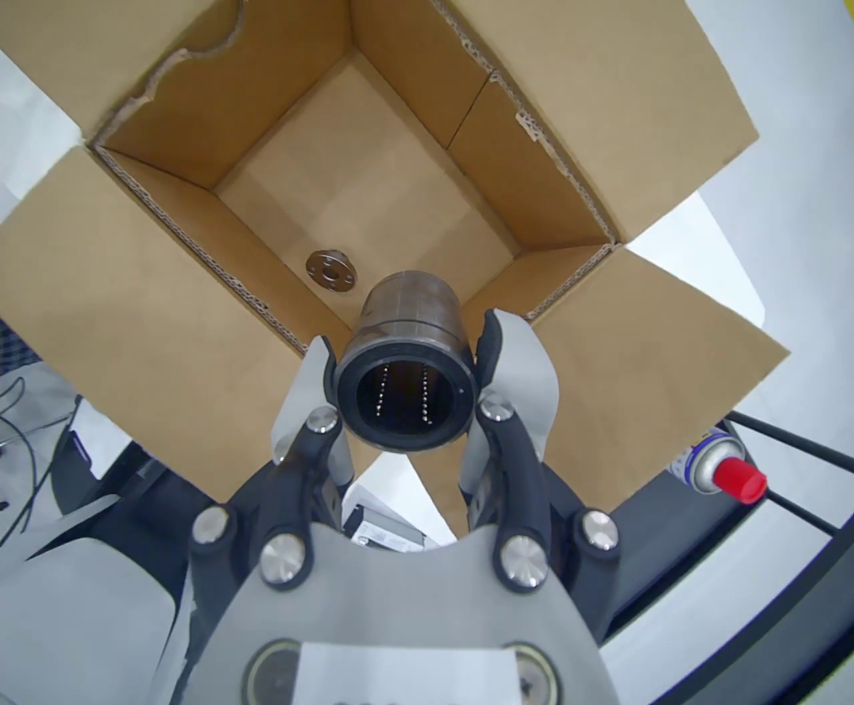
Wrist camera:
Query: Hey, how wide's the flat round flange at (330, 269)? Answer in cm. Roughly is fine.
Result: Approx. 5cm.
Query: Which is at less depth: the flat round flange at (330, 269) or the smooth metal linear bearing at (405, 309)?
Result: The smooth metal linear bearing.
